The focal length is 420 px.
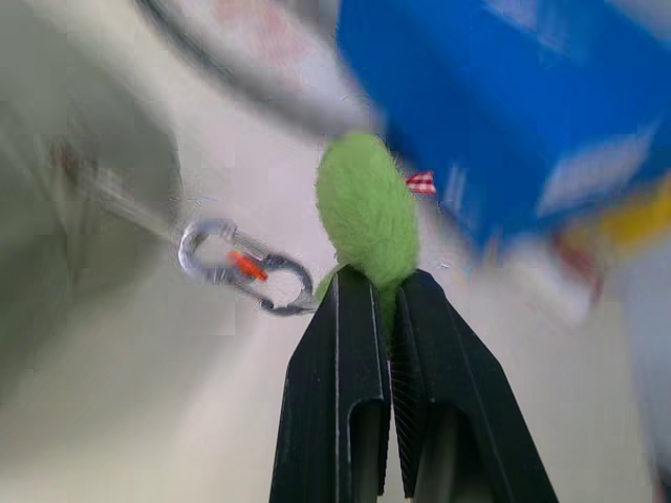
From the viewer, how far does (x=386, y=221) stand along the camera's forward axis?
0.082 m

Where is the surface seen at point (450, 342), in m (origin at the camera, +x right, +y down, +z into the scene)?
(0.020, 0.015, 0.068)

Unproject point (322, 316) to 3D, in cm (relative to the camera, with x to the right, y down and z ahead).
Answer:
(-0.2, 1.1, 7.3)

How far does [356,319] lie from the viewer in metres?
0.072

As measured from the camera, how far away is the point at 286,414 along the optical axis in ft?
0.191

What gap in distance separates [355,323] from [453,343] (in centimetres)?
1.6

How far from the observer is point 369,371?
63 mm

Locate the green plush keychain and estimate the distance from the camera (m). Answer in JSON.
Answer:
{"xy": [367, 210], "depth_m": 0.083}

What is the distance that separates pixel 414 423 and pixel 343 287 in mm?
27

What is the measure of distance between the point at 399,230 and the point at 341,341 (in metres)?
0.027

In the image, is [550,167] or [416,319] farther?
[550,167]

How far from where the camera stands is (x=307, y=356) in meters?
0.066

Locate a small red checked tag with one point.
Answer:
[421,182]

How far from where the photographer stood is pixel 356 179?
3.36 inches

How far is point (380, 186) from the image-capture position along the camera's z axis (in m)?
0.084

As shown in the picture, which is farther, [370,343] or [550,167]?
[550,167]

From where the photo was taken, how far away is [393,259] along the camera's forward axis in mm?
82
